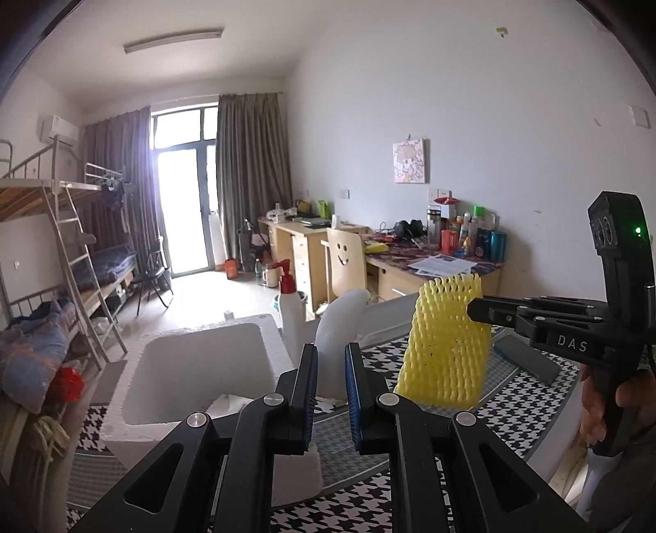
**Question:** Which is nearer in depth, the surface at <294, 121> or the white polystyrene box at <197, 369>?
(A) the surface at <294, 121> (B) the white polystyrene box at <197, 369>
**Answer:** (B)

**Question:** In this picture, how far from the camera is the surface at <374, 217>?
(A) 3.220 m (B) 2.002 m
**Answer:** (B)

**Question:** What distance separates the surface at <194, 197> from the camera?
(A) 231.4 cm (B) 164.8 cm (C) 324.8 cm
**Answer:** (C)

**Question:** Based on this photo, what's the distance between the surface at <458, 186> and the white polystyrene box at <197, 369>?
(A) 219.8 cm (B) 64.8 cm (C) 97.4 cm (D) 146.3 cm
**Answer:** (D)

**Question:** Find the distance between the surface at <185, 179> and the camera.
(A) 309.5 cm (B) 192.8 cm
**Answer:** (A)

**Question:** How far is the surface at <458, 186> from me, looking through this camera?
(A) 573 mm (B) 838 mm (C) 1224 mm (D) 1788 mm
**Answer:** (C)

